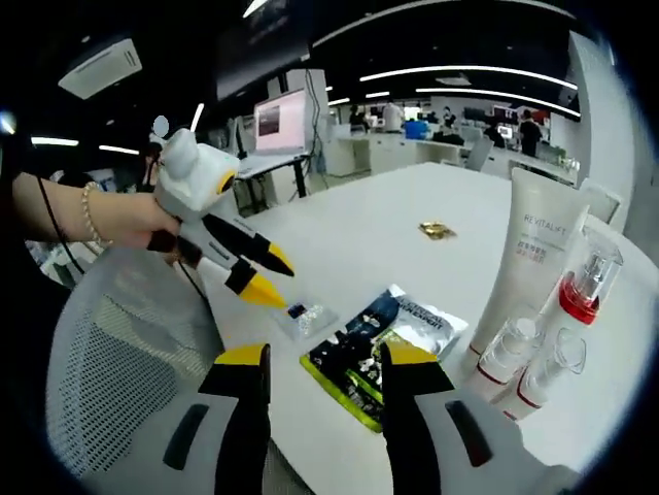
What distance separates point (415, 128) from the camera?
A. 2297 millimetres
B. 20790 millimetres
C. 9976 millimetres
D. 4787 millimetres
A
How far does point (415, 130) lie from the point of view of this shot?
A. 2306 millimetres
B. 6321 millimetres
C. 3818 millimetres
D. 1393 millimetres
A
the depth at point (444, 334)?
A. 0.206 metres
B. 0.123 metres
A
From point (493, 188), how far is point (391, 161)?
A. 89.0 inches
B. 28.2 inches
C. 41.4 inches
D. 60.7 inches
A
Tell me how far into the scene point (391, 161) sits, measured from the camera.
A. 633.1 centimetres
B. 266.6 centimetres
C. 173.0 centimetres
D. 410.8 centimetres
B
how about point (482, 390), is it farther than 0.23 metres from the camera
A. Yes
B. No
B
